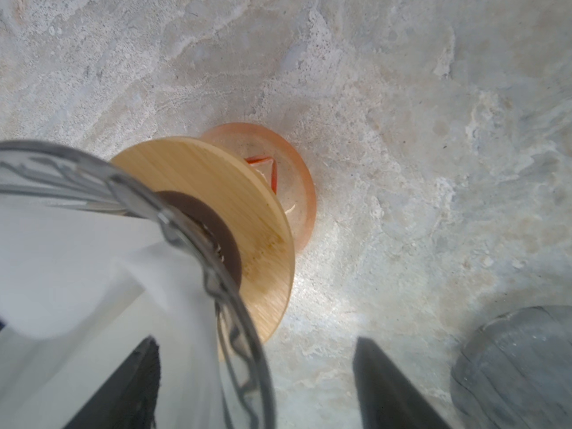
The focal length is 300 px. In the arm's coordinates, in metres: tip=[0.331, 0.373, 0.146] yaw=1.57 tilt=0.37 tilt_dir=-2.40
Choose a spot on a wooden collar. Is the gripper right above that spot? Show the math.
Wooden collar: at (222, 186)
Going straight down, the gripper lands at: (272, 302)
Gap right in the picture ≈ -0.020 m
Gap up in the picture ≈ 0.045 m
Picture right, in the arm's axes = (cos(yaw), sin(yaw)) = (cos(1.57), sin(1.57)) = (0.001, 1.000)
Picture up, in the arm's axes = (-sin(yaw), cos(yaw)) = (-1.000, 0.001)
Move = gap right · picture right + gap up · picture up = -0.020 · (0.001, 1.000) + 0.045 · (-1.000, 0.001) = (-0.045, -0.020) m
Goal = tip + move = (0.331, 0.373) + (-0.045, -0.020) = (0.286, 0.353) m
Length of the move = √((-0.045)² + (-0.020)²) = 0.049 m
Lined up (within 0.02 m)? 0.049 ≥ 0.02, so no
